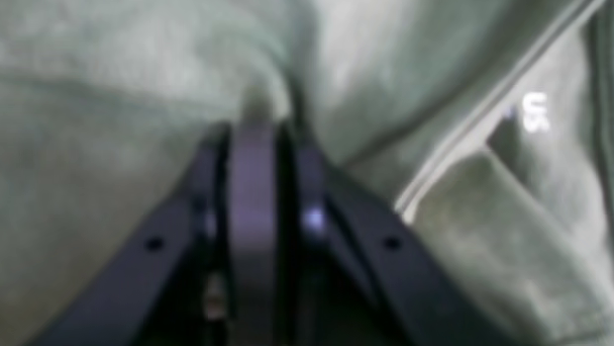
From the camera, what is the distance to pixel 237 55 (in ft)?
0.386

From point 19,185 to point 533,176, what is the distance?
0.111 metres

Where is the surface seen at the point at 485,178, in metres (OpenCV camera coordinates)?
(0.036, 0.001, 0.116)

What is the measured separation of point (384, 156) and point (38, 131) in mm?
76

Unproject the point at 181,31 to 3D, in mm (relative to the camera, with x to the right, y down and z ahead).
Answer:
(-27, -30, 118)

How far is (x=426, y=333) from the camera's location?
0.065m

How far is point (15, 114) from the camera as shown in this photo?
121mm

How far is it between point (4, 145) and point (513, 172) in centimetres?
11.1

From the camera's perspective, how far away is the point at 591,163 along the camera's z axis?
0.118 meters

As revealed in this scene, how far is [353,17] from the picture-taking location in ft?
0.385

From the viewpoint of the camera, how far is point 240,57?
0.386 feet

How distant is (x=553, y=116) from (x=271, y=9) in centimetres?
6.3

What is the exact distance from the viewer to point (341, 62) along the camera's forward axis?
0.117 m

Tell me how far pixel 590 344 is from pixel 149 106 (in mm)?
101

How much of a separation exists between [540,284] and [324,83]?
0.193 ft

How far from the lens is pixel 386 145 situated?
116 mm

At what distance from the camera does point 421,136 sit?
0.113 m

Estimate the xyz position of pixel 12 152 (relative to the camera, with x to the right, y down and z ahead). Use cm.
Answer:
(-6.6, -0.5, 12.0)
